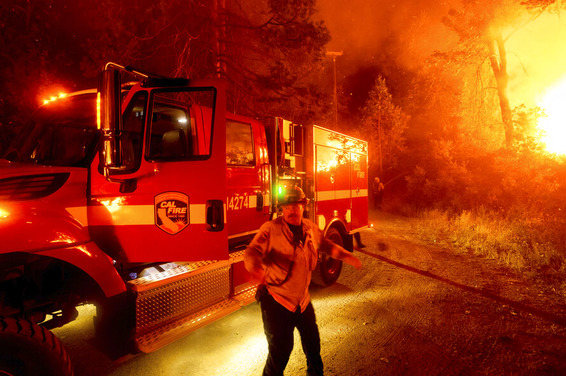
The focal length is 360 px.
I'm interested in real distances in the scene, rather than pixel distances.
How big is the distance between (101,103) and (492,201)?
14.3 meters

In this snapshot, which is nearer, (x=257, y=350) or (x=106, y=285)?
(x=106, y=285)

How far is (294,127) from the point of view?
534cm

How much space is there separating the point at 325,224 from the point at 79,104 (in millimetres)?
3828

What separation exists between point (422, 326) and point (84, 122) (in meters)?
4.50

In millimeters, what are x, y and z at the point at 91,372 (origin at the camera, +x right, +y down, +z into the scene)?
(-1900, 1825, 3532)

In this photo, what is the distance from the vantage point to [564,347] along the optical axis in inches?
156

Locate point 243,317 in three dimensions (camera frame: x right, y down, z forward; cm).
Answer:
(-52, 174, 479)

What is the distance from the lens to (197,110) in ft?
12.8

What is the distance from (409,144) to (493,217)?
16.3 meters

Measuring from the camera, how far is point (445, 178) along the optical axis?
1726cm

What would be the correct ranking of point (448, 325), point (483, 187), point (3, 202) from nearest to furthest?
point (3, 202), point (448, 325), point (483, 187)

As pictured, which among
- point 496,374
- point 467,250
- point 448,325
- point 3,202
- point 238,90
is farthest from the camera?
point 238,90

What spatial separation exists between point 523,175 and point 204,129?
44.0 ft

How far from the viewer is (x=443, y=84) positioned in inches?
774

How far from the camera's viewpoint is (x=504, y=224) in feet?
34.5

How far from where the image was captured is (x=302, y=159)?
18.1 ft

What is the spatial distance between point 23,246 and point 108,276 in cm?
62

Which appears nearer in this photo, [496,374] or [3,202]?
[3,202]

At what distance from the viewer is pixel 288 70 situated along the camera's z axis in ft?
40.3

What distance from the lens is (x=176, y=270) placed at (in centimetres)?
348

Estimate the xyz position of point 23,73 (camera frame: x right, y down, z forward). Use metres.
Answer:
(-7.54, -3.33, 10.25)

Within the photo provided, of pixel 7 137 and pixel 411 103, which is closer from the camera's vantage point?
pixel 7 137
